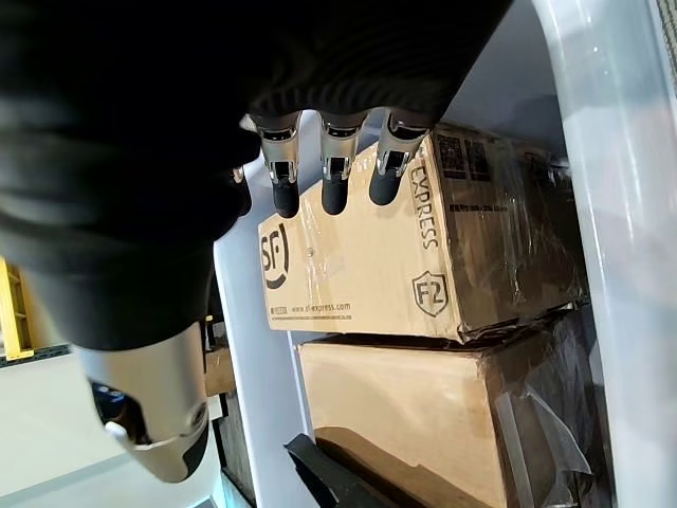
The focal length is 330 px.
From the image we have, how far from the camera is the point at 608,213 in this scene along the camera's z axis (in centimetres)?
10.9

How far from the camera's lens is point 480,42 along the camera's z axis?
0.235ft

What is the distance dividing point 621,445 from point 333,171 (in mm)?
154

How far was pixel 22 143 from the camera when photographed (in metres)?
0.052

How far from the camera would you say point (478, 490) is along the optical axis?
262mm

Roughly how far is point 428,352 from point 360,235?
0.385 feet

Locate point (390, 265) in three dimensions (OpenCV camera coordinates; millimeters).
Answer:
(53, -4, 255)

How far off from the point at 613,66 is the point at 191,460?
0.188 meters

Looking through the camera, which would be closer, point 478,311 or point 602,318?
point 602,318

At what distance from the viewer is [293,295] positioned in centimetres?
37.8

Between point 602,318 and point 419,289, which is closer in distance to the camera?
point 602,318

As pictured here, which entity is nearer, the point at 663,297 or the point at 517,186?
the point at 663,297

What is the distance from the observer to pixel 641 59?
0.097 metres

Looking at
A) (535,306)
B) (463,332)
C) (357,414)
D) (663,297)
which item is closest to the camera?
(663,297)

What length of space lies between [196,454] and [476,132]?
26.6cm

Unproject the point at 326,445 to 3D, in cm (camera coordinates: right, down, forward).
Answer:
(0.5, 21.8, 41.7)

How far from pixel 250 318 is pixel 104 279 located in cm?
38.2

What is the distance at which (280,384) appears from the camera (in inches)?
17.89

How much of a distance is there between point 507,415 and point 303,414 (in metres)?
0.285

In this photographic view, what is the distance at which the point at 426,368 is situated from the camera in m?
0.287

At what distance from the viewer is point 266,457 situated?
0.441 meters

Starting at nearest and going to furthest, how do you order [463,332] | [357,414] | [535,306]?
[463,332]
[535,306]
[357,414]

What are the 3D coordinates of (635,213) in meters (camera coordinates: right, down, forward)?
(0.098, -0.018, 0.104)
